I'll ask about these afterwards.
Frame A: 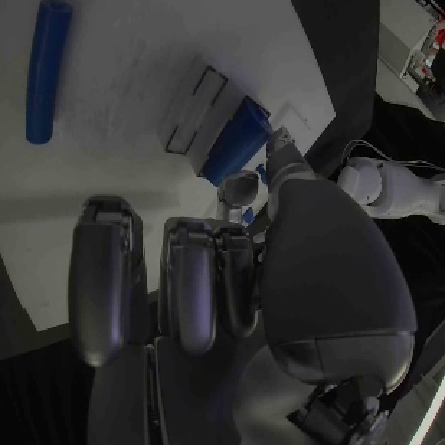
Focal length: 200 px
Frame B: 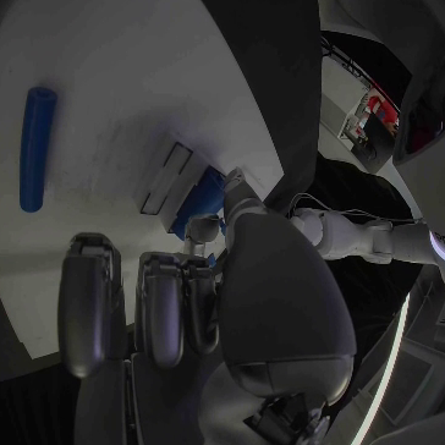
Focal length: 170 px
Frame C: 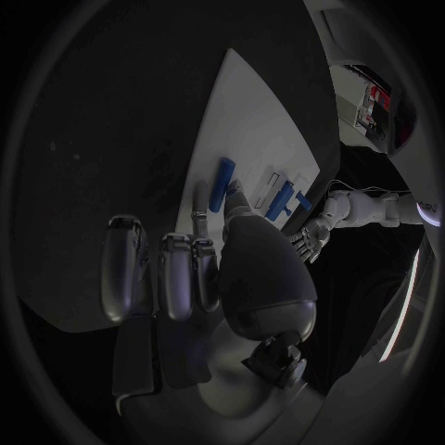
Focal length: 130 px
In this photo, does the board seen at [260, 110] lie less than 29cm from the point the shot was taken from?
yes

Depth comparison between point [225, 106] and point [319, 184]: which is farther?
Between point [225, 106] and point [319, 184], the one lying at greater depth is point [319, 184].

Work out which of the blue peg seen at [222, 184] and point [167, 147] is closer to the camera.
In this photo, of the blue peg seen at [222, 184] and point [167, 147], the one closer to the camera is point [167, 147].

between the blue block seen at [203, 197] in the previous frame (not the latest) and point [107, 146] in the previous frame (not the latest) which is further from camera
In terms of distance to the camera, between the blue block seen at [203, 197] in the previous frame (not the latest) and point [107, 146] in the previous frame (not the latest) the larger belongs to the blue block seen at [203, 197] in the previous frame (not the latest).

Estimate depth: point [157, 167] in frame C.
Along the camera's viewing axis, point [157, 167] in frame C is 10.8cm out.

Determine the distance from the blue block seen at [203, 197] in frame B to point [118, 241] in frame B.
The distance from the blue block seen at [203, 197] in frame B to point [118, 241] in frame B is 9.1cm.

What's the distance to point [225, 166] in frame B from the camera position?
The range from the camera to point [225, 166] in frame B is 18.8cm.

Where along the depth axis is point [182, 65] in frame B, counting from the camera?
Relative to the camera, point [182, 65] in frame B sits at a depth of 8.6cm.

